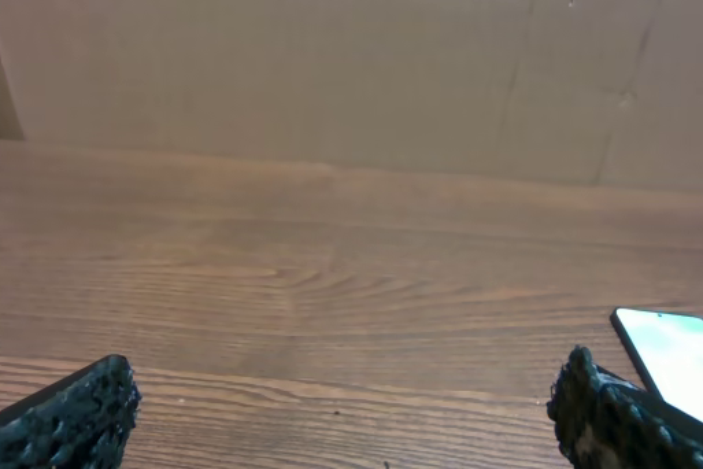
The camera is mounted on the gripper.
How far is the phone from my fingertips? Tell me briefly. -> Distance is 0.337 metres.
